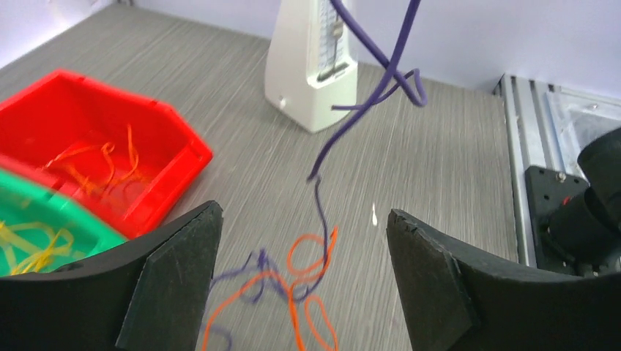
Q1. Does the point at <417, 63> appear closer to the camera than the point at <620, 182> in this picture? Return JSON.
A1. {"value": false}

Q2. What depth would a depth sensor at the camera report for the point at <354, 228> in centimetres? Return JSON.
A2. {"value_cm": 32.9}

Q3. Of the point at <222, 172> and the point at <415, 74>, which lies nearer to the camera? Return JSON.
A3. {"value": "point at <222, 172>"}

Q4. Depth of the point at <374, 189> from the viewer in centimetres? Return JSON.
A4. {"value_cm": 36.1}

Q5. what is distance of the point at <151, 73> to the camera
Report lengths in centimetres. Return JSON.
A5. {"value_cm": 46.2}

